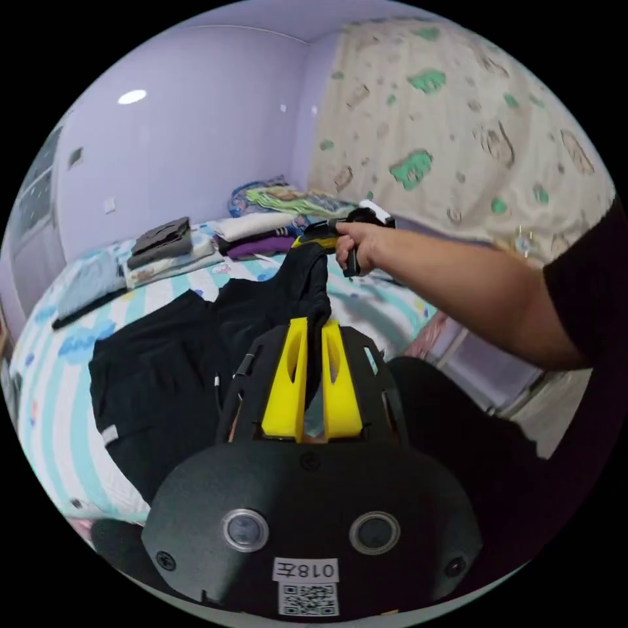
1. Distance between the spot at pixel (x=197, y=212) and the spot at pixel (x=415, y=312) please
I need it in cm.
205.0 cm
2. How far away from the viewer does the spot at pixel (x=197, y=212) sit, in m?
1.430 m
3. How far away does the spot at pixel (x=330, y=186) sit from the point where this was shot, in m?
1.378 m
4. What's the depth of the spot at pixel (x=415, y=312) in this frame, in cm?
66.2 cm
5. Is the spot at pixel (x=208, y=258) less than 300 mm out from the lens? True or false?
false
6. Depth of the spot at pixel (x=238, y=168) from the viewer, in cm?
141.3 cm
